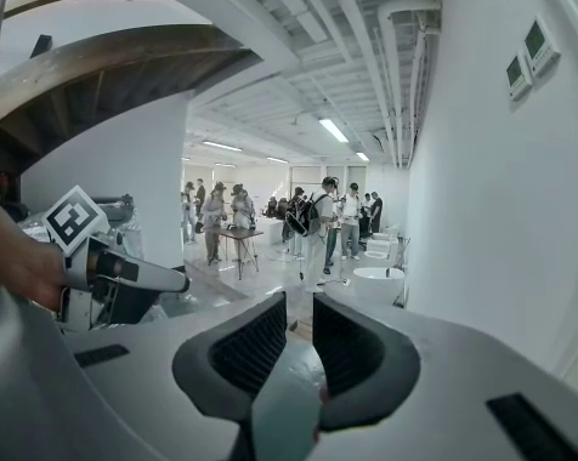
<question>What's the camera depth reading for pixel 440,58? A rough figure will do.</question>
<answer>0.6 m</answer>
<question>I'd like the distance from the camera to pixel 390,283. A rough figure will do.</question>
<answer>2.1 m</answer>
<question>I'd like the distance from the camera to pixel 317,238. A rough figure will do.</question>
<answer>2.5 m</answer>
<question>Out of pixel 248,77 and pixel 459,280, which is closer in?</question>
<answer>Pixel 459,280</answer>
<question>Could you check if pixel 315,268 is closer to the camera than 2 m? (yes/no)</question>
<answer>No</answer>
<question>Tell me the distance from the camera to pixel 449,98. A rough figure will do.</question>
<answer>0.7 m</answer>
